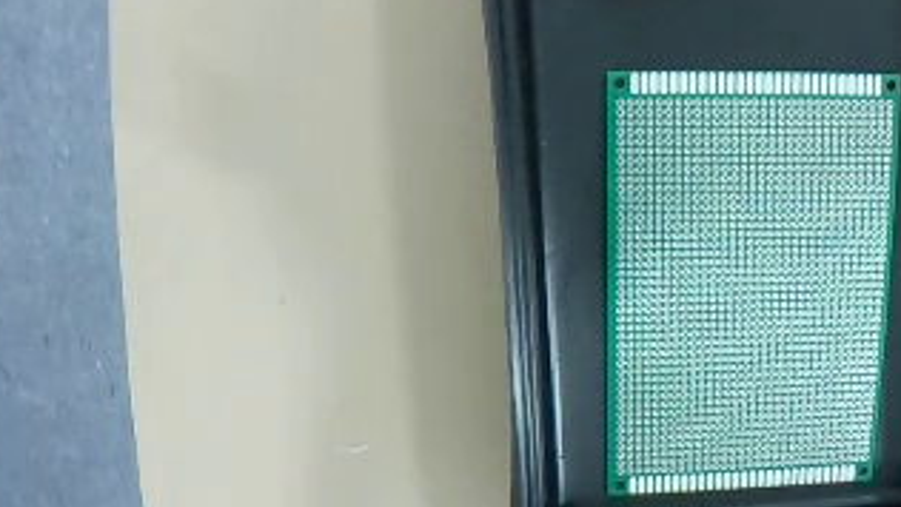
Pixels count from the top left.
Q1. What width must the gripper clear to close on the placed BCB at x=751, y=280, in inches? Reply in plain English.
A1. A grasp on the placed BCB at x=751, y=280 requires a jaw opening of about 3.1 inches.

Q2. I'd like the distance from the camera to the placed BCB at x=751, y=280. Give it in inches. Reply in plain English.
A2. The z-distance from the camera to the placed BCB at x=751, y=280 is 10.8 inches.

